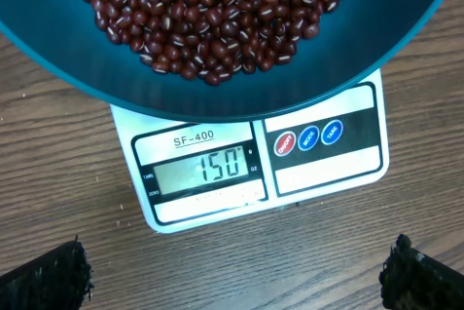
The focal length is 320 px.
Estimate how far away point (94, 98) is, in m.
0.191
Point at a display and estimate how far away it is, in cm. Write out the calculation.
Pixel: (215, 167)
Endpoints: (158, 180), (245, 159)
Size in pixels = √((245 − 158)² + (180 − 159)²) = 89 px
True size ≈ 5.2 cm
Depth = focal length × true size ÷ size in pixels = 320 × 5.2 ÷ 89 = 18.7 cm
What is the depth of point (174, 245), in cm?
20.5
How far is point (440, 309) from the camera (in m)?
0.074
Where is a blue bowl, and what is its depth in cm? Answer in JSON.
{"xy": [31, 3], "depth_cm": 10.9}
